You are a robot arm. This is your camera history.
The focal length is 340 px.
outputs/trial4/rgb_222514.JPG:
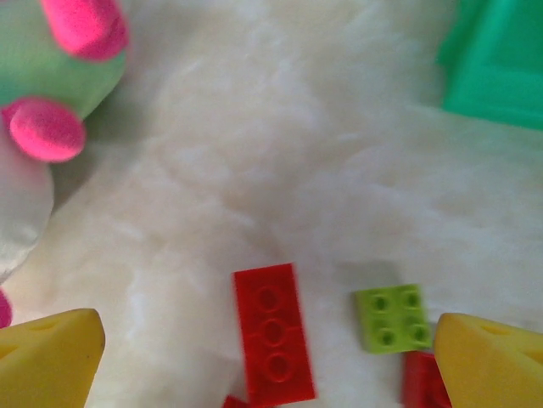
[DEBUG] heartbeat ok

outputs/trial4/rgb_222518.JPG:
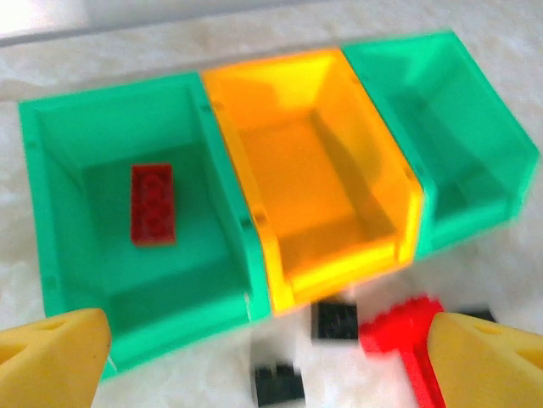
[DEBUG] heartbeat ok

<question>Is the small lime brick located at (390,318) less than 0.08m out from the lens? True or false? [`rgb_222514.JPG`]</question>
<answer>False.</answer>
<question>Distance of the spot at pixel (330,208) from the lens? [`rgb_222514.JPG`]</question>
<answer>0.203m.</answer>
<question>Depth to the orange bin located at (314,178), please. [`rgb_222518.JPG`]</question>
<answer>0.312m.</answer>
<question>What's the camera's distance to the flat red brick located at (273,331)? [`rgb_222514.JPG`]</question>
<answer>0.164m.</answer>
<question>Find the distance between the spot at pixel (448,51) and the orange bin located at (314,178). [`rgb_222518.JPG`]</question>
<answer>0.172m.</answer>
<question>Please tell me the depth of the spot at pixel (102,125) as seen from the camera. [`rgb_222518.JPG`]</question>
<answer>0.244m.</answer>
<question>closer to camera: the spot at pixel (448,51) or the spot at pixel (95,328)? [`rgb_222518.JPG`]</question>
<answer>The spot at pixel (95,328).</answer>
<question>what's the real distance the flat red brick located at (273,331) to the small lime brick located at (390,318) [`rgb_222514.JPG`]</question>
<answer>0.059m.</answer>
